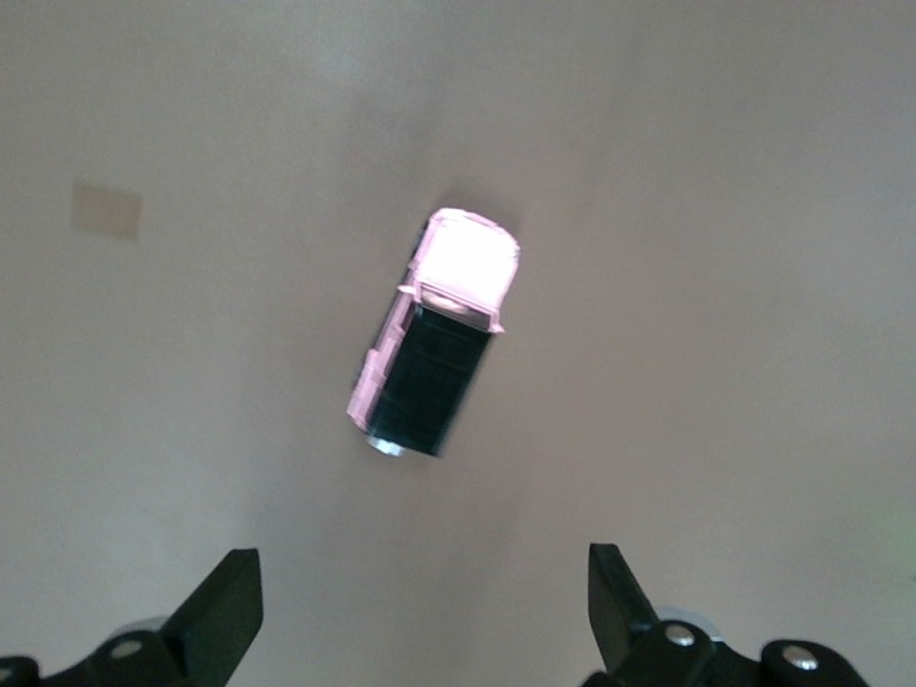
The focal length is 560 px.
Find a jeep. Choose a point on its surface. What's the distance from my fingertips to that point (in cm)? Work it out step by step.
Where the fingertips would meet: pixel (427, 559), depth ≈ 16.4 cm
Jeep: pixel (438, 332), depth ≈ 27.1 cm
Ahead = object depth - fingertip depth = 27.1 - 16.4 = 10.7 cm
Right of the fingertips ≈ -0.1 cm
Down from the fingertips ≈ -7.0 cm
Total distance = √(ahead² + right² + down²) = √(10.7² + (-0.1)² + (-7.0)²) = 12.8 cm
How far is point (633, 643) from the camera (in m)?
0.111
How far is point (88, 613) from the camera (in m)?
0.315
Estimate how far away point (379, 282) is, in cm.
30.6
